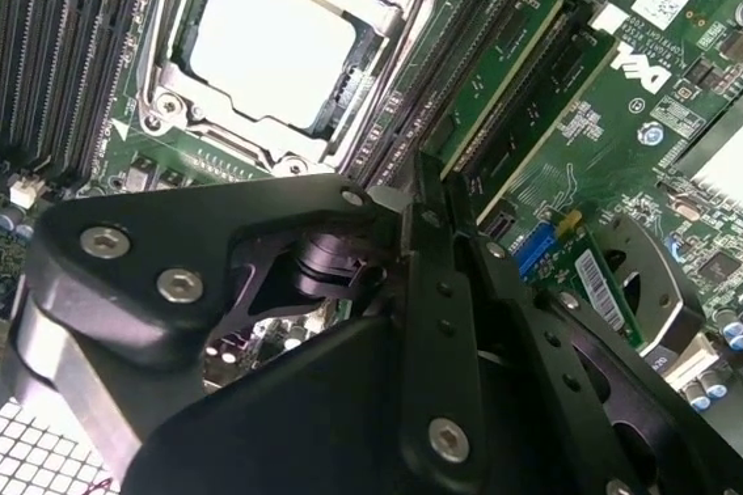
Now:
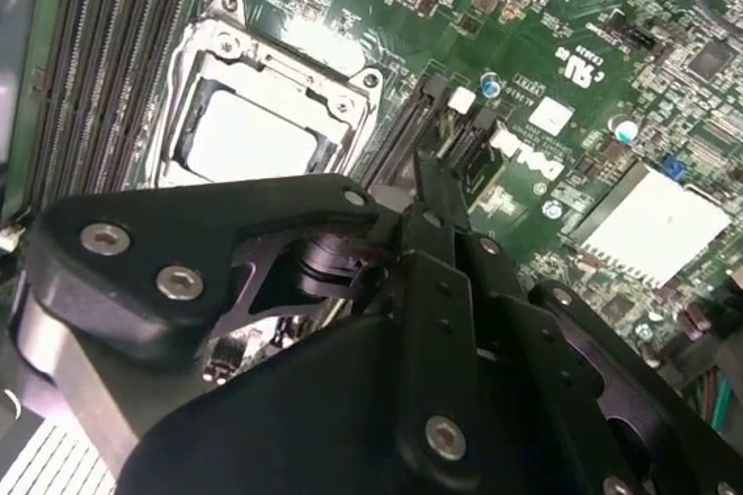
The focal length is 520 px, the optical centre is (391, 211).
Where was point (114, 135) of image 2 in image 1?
[98, 30]
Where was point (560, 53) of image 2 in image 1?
out of view
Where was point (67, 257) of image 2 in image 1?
on the gripper
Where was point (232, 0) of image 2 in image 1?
out of view
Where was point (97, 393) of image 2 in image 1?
on the gripper
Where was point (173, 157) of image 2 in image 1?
[172, 58]
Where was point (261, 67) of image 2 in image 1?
out of view
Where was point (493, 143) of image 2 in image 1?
[595, 24]
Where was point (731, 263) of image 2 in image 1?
out of view
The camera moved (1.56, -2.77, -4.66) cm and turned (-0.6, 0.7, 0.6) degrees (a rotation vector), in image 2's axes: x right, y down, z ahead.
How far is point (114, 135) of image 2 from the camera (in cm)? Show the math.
Same point in image 1: (98, 30)
Lens distortion: small
Corrected for the turn = (98, 30) rotated by (0.6, -0.7, -0.6) degrees = (87, 26)
Shift in y = 26 - 135 = -109 px
Pixels from centre = 26 - 211 = -185 px
Depth = (focal length · move down - pixels from centre · move ahead) / shift = (520 · (-2.77) - (-185) · (-4.66)) / (-109) = (-1440.4 - 862.1) / (-109) = -2302.5 / (-109) = 21.1 cm
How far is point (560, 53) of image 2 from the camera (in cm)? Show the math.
Same point in image 1: out of view, so can't triangulate
Depth by eye ≈ 18.5 cm
